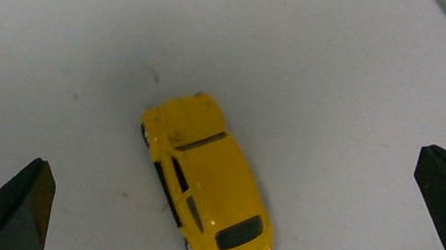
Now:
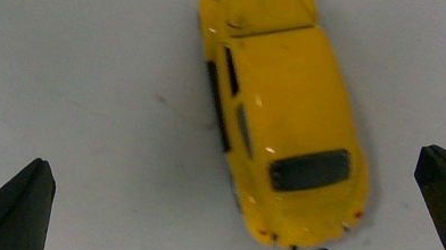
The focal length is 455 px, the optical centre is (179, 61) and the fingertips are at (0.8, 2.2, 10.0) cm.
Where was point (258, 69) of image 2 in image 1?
[197, 170]
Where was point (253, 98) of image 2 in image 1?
[199, 192]
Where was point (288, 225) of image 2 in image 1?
out of view
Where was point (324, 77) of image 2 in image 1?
[240, 170]
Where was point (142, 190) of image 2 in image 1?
out of view
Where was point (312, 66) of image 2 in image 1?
[231, 164]
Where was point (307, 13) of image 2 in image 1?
[220, 123]
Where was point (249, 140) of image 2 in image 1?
[200, 221]
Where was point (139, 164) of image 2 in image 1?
[118, 247]
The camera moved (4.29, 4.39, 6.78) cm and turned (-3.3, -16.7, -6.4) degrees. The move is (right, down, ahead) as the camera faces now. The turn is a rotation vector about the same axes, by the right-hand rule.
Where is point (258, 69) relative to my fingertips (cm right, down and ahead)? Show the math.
Same point in image 1: (197, 170)
Lens distortion: small
Corrected for the turn = (197, 170) rotated by (3.3, 16.7, 6.4) degrees = (322, 156)
Shift in y = 156 - 69 = 87 px
Pixels from centre = 156 - 61 = 95 px
Depth = (focal length · move down - pixels from centre · move ahead) / shift = (455 · 4.39 - 95 · 6.78) / 87 = (1997.45 - 644.1) / 87 = 1353.35 / 87 = 15.6 cm
Right of the camera = (x - centre x) · depth / focal length = (258 - 179) · 15.6 / 455 = 2.7 cm
Down from the camera = (y - centre y) · depth / focal length = (69 - 61) · 15.6 / 455 = 0.3 cm
From the fingertips = (right, down, depth) - fingertips = (2.7, 0.3, 15.6) - (0.8, 2.2, 10.0) = (1.9, -1.9, 5.6) cm
Between the fingers? no
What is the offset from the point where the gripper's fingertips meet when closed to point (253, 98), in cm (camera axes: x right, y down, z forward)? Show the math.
Same point in image 1: (199, 192)
Lens distortion: small
Corrected for the turn = (199, 192) rotated by (3.3, 16.7, 6.4) degrees = (322, 179)
Shift in y = 179 - 98 = 81 px
Pixels from centre = 179 - 61 = 118 px
Depth = (focal length · move down - pixels from centre · move ahead) / shift = (455 · 4.39 - 118 · 6.78) / 81 = (1997.45 - 800.04) / 81 = 1197.41 / 81 = 14.8 cm
Right of the camera = (x - centre x) · depth / focal length = (253 - 179) · 14.8 / 455 = 2.4 cm
Down from the camera = (y - centre y) · depth / focal length = (98 - 61) · 14.8 / 455 = 1.2 cm
From the fingertips = (right, down, depth) - fingertips = (2.4, 1.2, 14.8) - (0.8, 2.2, 10.0) = (1.6, -1.0, 4.8) cm
Between the fingers? no
